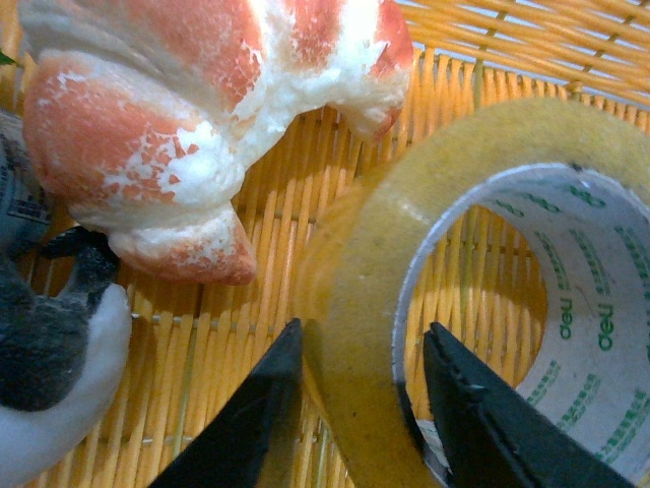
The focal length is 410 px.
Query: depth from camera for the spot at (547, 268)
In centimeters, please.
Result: It's roughly 14.7 centimeters from the lens.
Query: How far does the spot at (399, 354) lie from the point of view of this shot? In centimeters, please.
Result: I'd say 8.4 centimeters.
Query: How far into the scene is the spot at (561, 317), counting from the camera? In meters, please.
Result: Estimated at 0.145 meters.
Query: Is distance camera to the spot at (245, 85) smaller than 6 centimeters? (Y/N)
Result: N
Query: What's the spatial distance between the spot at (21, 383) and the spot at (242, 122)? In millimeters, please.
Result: approx 70 millimeters
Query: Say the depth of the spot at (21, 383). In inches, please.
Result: The spot at (21, 383) sits about 3.0 inches away.
